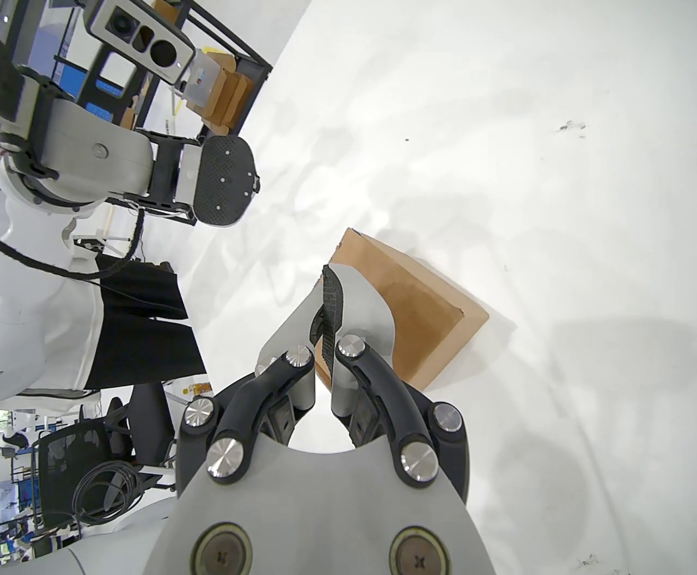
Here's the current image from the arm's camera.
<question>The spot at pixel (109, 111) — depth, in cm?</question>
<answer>19.8 cm</answer>
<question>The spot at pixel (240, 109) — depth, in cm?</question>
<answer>114.8 cm</answer>
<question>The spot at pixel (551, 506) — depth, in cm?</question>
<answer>13.7 cm</answer>
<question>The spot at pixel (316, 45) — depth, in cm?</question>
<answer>32.9 cm</answer>
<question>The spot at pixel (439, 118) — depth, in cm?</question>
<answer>21.3 cm</answer>
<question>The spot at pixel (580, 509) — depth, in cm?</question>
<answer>12.8 cm</answer>
